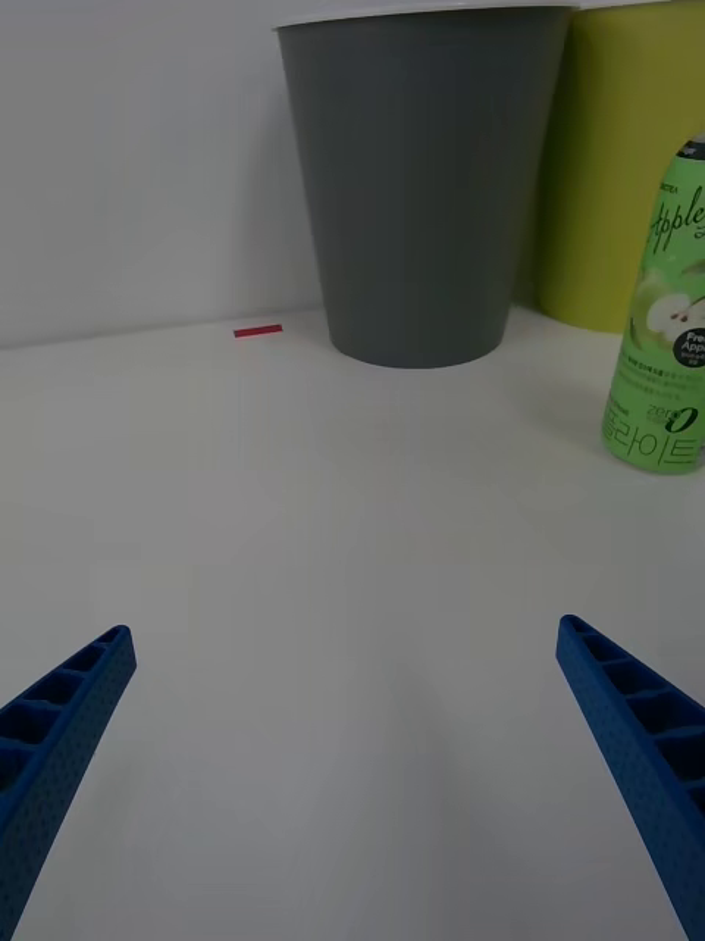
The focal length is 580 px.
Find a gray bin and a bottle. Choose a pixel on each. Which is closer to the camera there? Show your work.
Gray bin: pixel (422, 177), depth ≈ 37.6 cm
Bottle: pixel (664, 346), depth ≈ 29.4 cm
Depths: 29.4 < 37.6
Closer to the camera: bottle
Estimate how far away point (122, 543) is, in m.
0.309
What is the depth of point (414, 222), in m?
0.397
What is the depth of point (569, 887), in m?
0.168
